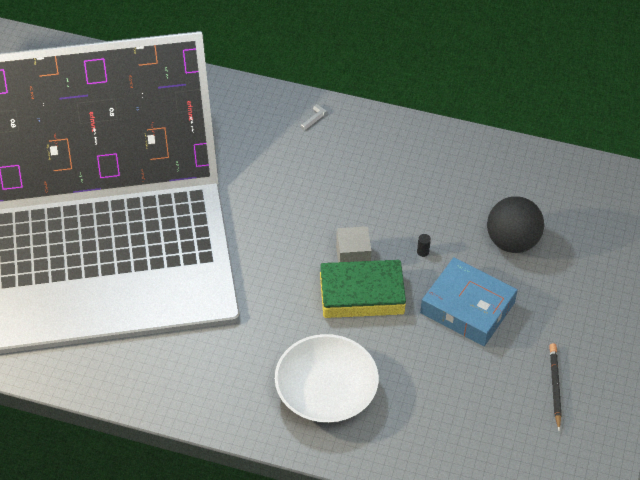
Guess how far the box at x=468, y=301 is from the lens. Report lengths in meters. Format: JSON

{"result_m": 1.59}

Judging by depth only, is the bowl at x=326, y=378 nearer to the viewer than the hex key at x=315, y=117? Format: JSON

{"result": true}

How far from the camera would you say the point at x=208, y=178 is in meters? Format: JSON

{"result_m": 1.71}

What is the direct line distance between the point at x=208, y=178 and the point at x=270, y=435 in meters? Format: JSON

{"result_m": 0.36}

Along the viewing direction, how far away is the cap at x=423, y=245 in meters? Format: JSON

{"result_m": 1.65}

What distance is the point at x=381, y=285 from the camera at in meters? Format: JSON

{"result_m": 1.61}

